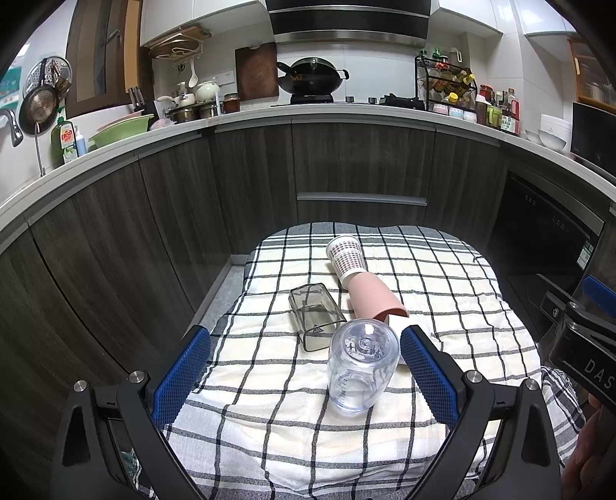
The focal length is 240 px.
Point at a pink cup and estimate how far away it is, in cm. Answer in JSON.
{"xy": [373, 301], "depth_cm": 32.9}
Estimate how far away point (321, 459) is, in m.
0.202
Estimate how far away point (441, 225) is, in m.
1.000
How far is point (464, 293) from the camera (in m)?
0.407
